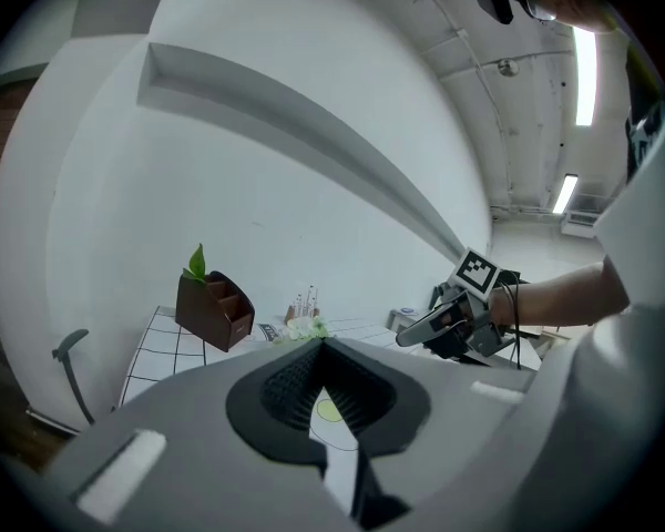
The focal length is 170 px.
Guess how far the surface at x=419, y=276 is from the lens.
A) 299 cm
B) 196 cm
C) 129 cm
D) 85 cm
C
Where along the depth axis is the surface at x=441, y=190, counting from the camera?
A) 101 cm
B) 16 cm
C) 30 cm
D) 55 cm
A
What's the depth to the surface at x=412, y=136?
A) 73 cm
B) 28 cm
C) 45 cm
A
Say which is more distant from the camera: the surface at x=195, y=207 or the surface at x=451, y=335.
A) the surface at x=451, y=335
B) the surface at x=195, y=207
B
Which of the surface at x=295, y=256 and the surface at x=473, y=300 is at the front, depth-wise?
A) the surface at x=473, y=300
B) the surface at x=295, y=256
A
